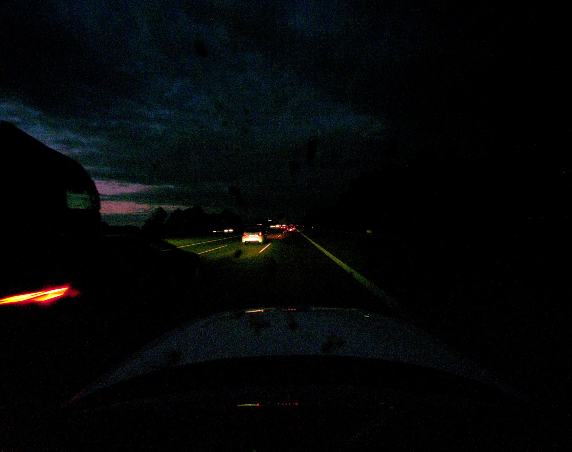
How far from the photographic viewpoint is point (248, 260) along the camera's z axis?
31.7 ft

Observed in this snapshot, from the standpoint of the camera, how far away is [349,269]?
24.0 ft

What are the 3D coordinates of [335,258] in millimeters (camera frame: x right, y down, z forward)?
(2084, 1524, 9748)

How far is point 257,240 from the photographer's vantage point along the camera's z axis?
1637 centimetres

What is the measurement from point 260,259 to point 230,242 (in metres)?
12.2

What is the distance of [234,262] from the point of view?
9268 millimetres

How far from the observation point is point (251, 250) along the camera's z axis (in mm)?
13650

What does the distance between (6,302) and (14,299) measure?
97 mm

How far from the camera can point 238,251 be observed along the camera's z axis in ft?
43.6

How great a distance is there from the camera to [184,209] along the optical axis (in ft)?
221

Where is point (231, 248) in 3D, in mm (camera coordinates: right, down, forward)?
(-4327, 1704, 15725)

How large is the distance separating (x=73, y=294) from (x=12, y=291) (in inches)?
18.0

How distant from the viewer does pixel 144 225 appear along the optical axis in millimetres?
49866

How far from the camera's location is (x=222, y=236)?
99.3 feet

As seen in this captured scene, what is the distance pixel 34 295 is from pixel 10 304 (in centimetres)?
20

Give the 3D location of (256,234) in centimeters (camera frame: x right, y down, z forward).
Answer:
(-259, 72, 1653)
